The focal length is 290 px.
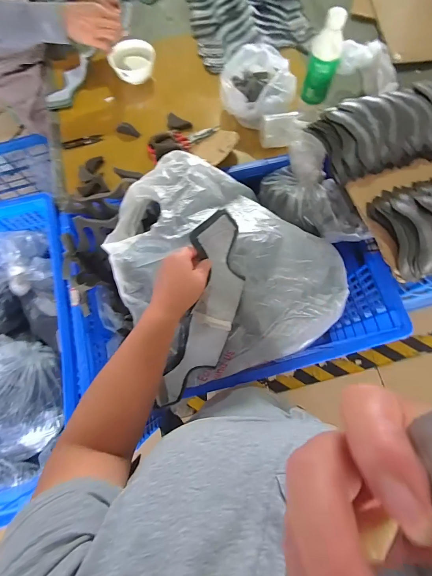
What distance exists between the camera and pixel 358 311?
744mm

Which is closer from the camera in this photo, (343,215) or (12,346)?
(343,215)

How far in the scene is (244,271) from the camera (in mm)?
495

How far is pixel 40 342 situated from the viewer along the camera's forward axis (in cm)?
81.0

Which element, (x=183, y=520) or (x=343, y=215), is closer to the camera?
(x=183, y=520)

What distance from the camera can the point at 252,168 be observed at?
2.308ft

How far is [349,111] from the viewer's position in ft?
1.876

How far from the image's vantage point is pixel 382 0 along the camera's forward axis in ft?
2.907

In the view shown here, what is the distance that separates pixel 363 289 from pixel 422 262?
201 mm

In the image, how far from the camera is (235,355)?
0.507 meters

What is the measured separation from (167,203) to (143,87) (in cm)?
53.2

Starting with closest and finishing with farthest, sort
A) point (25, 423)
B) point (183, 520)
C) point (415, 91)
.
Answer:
point (183, 520) → point (415, 91) → point (25, 423)

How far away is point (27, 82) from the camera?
2.719 ft

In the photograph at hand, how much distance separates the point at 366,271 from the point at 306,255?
0.713 feet

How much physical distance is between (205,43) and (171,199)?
2.097 ft

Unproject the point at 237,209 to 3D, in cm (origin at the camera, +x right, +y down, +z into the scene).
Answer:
(4.2, -15.3, 56.2)

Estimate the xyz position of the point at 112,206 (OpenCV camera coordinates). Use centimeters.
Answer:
(-23.5, -18.6, 66.1)

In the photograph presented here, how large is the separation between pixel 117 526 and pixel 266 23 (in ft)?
3.749

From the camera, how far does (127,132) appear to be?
2.432ft

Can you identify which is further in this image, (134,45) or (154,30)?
(154,30)

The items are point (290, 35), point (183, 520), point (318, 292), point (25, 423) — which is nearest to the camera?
point (183, 520)

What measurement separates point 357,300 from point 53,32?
95.6 cm

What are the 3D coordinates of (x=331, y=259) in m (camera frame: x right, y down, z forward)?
(0.230, -0.058, 0.578)
